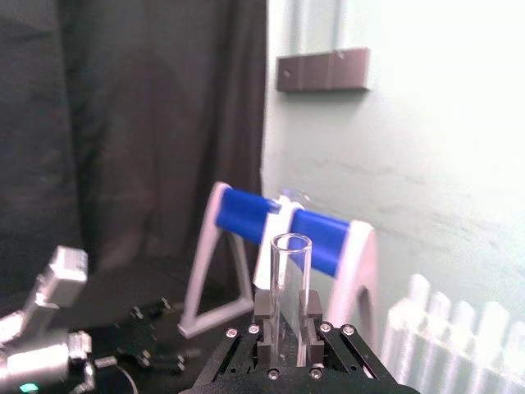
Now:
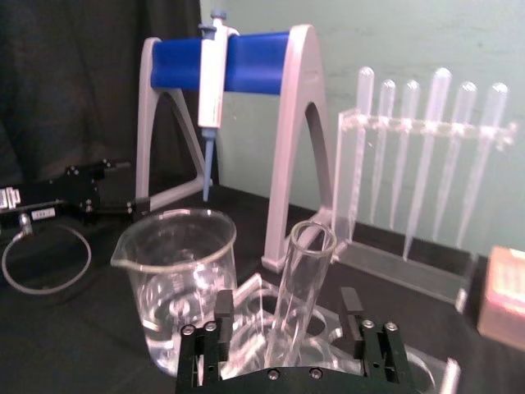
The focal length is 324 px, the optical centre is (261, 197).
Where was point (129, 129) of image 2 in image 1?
[183, 228]
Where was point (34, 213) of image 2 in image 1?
[97, 361]
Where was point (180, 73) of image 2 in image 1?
[244, 224]
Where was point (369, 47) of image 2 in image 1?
[419, 193]
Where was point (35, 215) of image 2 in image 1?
[98, 362]
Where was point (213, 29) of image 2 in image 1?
[279, 207]
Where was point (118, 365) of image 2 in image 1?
out of view
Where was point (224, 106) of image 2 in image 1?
hidden
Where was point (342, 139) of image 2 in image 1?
[391, 334]
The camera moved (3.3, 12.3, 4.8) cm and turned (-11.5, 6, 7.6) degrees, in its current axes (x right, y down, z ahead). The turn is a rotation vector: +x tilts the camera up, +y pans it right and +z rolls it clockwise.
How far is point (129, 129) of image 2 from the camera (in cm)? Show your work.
In image 1: (183, 228)
Lens distortion: small
With the camera's turn undone = (183, 228) rotated by (11.5, -6, -7.6) degrees = (147, 176)
Disparity in y = 176 - 129 = 47 px
Pixels from centre = 176 - 197 = -21 px
Depth = (focal length × move down - pixels from centre × move ahead) / disparity = (324 × 12.3 - (-21) × 4.8) / 47 = (3985.2 - (-100.8)) / 47 = 4086 / 47 = 86.9 cm
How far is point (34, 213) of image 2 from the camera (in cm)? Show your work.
In image 1: (97, 361)
Lens distortion: small
With the camera's turn undone = (97, 361) rotated by (11.5, -6, -7.6) degrees = (87, 314)
Disparity in y = 314 - 213 = 101 px
Pixels from centre = 314 - 197 = 117 px
Depth = (focal length × move down - pixels from centre × move ahead) / disparity = (324 × 12.3 - 117 × 4.8) / 101 = (3985.2 - 561.6) / 101 = 3423.6 / 101 = 33.9 cm
